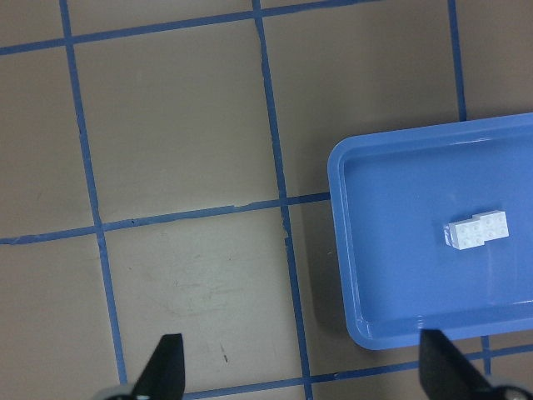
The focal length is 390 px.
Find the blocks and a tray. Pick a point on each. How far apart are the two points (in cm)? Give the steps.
Blocks: at (477, 231), depth ≈ 47.6 cm
Tray: at (340, 250), depth ≈ 47.0 cm
Difference across the image ≈ 17.2 cm
Depth difference = 47.6 - 47.0 = 0.6 cm
Distance = √(difference across the image² + depth difference²) = √(17.2² + 0.6²) = 17.2 cm
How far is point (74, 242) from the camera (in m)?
0.50
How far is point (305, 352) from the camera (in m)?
0.51
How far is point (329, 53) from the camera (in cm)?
48.8
